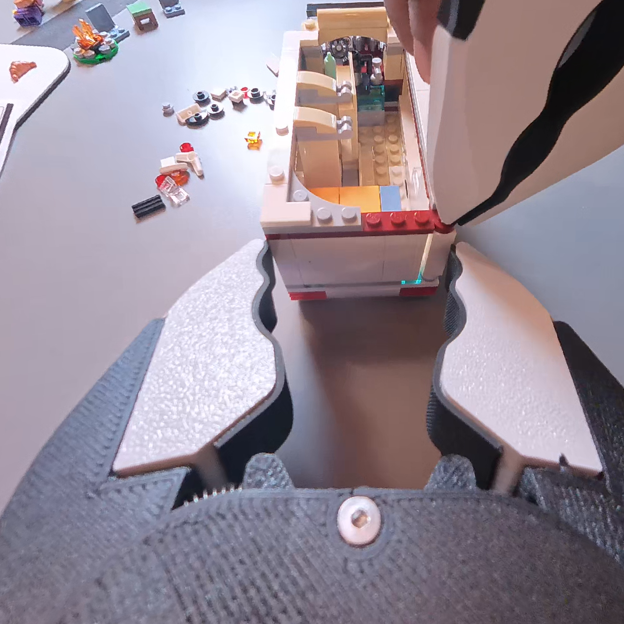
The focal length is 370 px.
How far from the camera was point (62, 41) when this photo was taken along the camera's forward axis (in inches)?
12.05

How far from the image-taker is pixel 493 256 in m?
0.174

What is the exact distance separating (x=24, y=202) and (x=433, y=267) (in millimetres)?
234

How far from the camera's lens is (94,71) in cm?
28.2

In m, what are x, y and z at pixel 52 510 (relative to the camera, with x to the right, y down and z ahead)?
(-0.037, 0.028, 0.064)

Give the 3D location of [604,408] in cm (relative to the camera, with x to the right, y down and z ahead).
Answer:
(5.6, 1.8, 6.5)

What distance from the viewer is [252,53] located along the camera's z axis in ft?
0.896

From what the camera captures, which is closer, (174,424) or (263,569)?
(263,569)

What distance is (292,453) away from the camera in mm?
153

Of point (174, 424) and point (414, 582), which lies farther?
point (174, 424)

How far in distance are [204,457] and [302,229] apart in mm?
73

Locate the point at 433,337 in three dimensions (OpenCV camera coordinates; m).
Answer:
(0.056, 0.011, 0.162)

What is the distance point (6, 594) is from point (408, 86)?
0.200 metres

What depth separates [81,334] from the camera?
0.188 metres

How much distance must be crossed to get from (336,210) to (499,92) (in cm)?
6.0

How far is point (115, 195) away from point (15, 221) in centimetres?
5.3

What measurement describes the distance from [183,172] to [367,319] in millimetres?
144

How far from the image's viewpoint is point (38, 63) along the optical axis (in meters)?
0.286

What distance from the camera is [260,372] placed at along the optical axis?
0.263ft

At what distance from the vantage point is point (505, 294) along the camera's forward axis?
9.3cm
